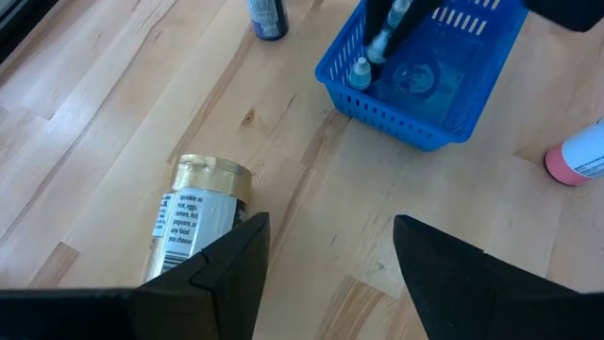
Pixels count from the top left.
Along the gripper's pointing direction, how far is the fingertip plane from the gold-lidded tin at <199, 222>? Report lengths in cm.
7.1
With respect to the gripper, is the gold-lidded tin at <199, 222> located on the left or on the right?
left
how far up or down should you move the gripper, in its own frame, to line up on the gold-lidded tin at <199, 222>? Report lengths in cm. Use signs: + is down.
3.8
